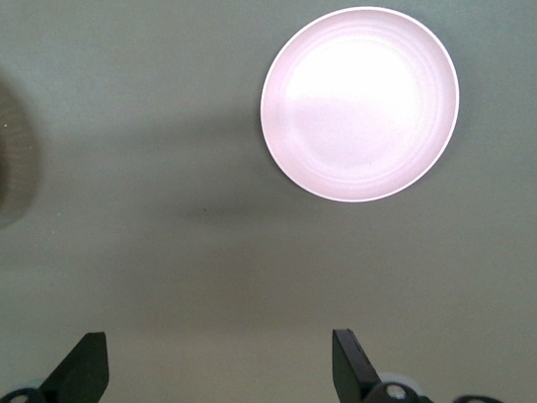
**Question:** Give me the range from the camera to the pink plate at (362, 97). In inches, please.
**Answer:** 15.9 inches

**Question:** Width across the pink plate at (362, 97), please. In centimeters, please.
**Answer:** 19.8 centimeters

